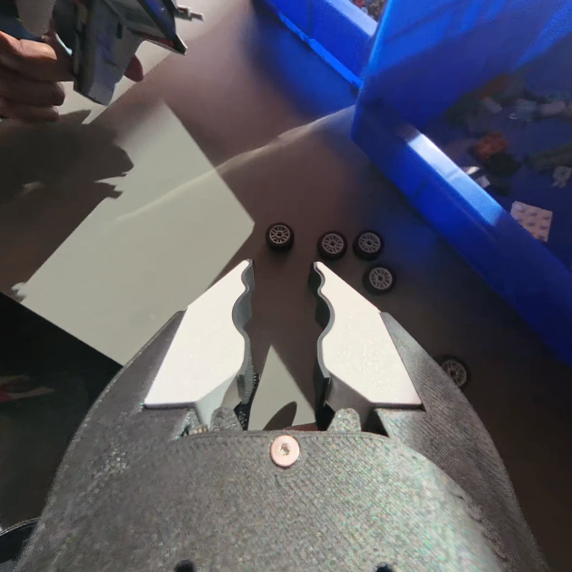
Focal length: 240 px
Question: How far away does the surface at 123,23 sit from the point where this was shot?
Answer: ~172 millimetres

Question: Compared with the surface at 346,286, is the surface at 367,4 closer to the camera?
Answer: no

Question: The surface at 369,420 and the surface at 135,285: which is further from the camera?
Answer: the surface at 135,285

